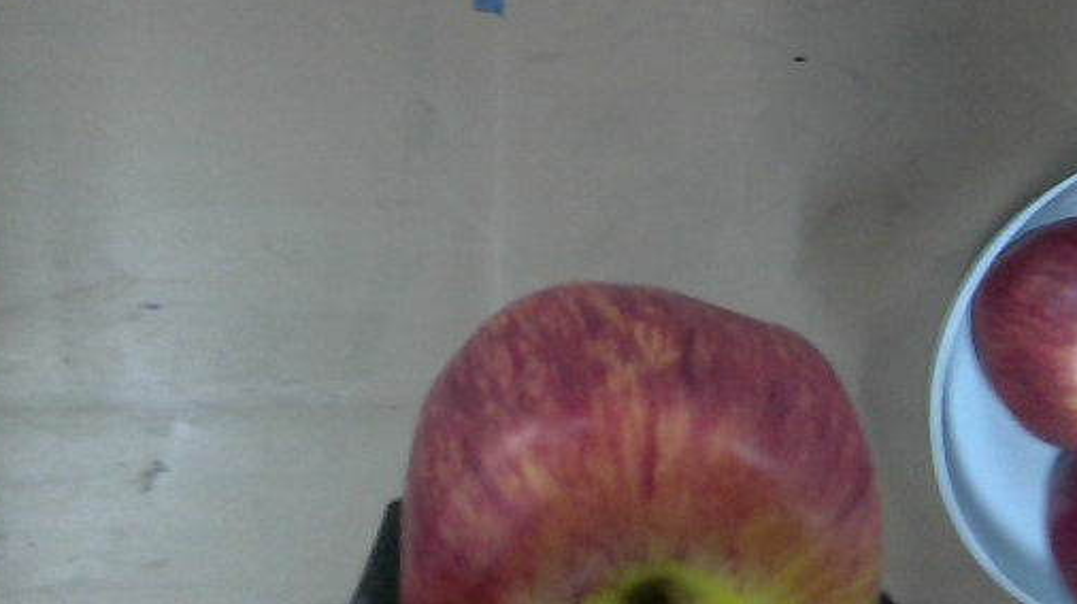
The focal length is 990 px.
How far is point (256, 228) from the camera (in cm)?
33.8
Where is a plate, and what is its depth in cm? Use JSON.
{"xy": [990, 462], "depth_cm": 35.7}
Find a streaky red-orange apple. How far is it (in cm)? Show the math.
Location: (639, 505)
Edge pixels: (405, 494), (875, 494)
Apparent size = 875 - 405 = 470 px
Real size ≈ 5.6 cm
Distance = focal length × real size / apparent size = 990 × 5.6 / 470 = 11.8 cm
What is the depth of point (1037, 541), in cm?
35.9
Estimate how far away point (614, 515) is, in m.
0.11
